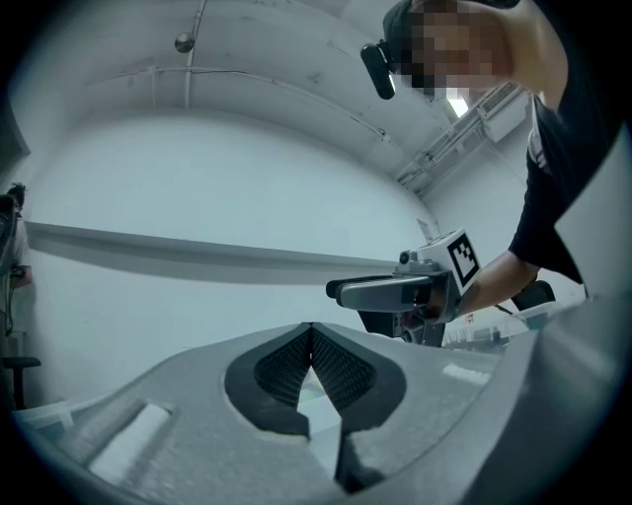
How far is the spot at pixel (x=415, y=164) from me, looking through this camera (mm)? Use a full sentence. From the lens, the spot at pixel (x=415, y=164) is about 1943 millimetres away.
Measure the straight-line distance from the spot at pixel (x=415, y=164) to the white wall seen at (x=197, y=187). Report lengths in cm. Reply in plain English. Straight-line distance, the spot at pixel (x=415, y=164) to the white wall seen at (x=197, y=187): 284.1 centimetres.
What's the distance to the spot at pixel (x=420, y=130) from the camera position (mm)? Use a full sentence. Seen from the camera, the spot at pixel (x=420, y=130) lies at a depth of 1591 millimetres.
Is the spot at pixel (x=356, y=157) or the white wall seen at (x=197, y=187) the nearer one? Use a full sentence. Between the white wall seen at (x=197, y=187) and the spot at pixel (x=356, y=157), the nearer to the camera turns out to be the white wall seen at (x=197, y=187).
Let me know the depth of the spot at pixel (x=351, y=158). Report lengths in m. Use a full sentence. Measured from the camera, the spot at pixel (x=351, y=158) is 1.808 metres away.
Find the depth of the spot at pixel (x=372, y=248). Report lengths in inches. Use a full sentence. The spot at pixel (x=372, y=248) is at a depth of 45.6 inches.
